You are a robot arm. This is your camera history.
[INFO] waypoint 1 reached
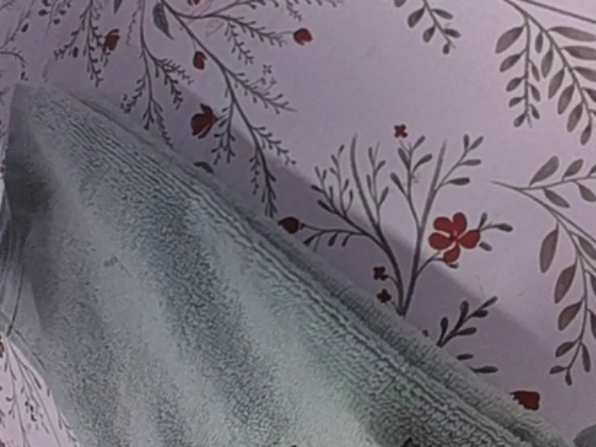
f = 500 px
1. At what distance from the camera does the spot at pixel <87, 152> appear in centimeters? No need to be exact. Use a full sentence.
The photo places the spot at pixel <87, 152> at a depth of 19 centimetres.
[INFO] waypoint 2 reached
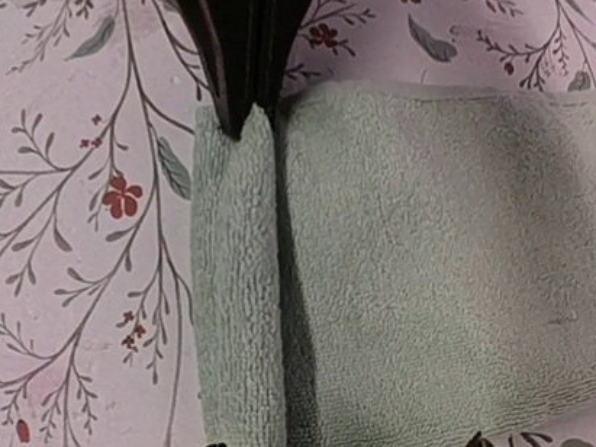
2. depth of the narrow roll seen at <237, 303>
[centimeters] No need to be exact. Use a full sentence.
In camera coordinates, the narrow roll seen at <237, 303> has a depth of 14 centimetres.
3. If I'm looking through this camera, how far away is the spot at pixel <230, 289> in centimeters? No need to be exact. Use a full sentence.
Seen from the camera, the spot at pixel <230, 289> lies at a depth of 14 centimetres.
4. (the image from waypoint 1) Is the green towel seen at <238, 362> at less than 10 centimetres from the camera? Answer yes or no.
No.
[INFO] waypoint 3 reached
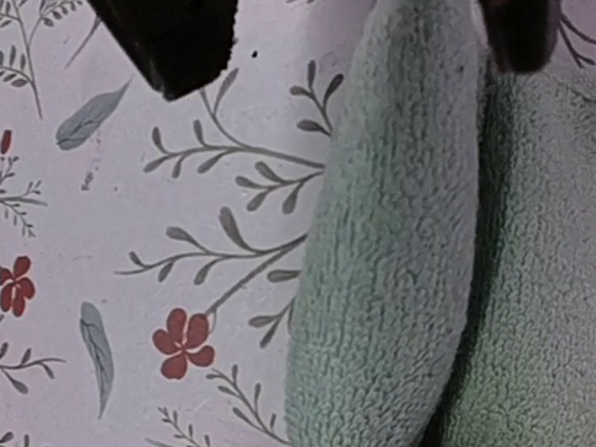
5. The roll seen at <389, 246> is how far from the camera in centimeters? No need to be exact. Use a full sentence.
The distance from the camera to the roll seen at <389, 246> is 8 centimetres.
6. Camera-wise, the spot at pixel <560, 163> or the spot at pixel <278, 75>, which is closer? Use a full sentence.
Between the spot at pixel <560, 163> and the spot at pixel <278, 75>, the one more in the foreground is the spot at pixel <560, 163>.
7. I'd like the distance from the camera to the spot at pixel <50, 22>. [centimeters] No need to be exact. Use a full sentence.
From the look of it, the spot at pixel <50, 22> is 15 centimetres from the camera.
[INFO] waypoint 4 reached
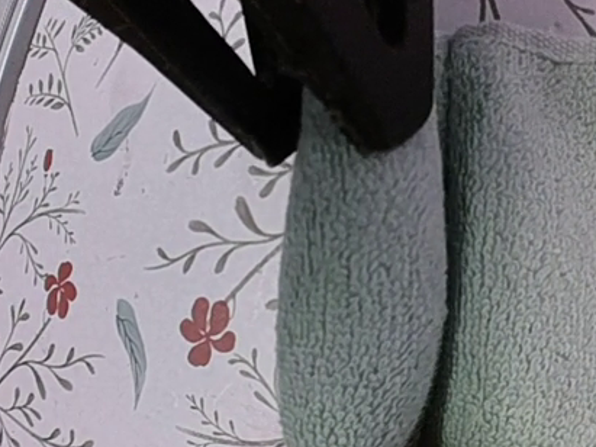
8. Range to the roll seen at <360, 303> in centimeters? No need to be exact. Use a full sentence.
The roll seen at <360, 303> lies at roughly 8 centimetres from the camera.
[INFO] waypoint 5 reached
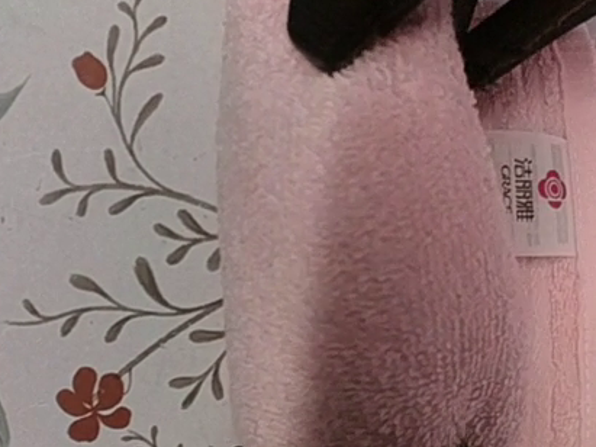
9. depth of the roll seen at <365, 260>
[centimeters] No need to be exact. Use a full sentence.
Along the camera's viewing axis, the roll seen at <365, 260> is 8 centimetres out.
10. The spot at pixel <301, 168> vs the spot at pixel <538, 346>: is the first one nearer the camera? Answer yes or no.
Yes.
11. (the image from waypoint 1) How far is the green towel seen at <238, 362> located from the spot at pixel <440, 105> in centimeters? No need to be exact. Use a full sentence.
The estimated distance from the spot at pixel <440, 105> to the green towel seen at <238, 362> is 10 centimetres.
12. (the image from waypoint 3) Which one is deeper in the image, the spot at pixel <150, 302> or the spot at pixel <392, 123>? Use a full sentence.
Between the spot at pixel <392, 123> and the spot at pixel <150, 302>, the object deeper in the scene is the spot at pixel <150, 302>.
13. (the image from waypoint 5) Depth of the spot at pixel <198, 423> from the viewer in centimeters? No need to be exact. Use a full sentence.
In camera coordinates, the spot at pixel <198, 423> has a depth of 11 centimetres.
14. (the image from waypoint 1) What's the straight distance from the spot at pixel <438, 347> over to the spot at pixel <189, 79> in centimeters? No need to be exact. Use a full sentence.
distance from the spot at pixel <438, 347> to the spot at pixel <189, 79> is roughly 13 centimetres
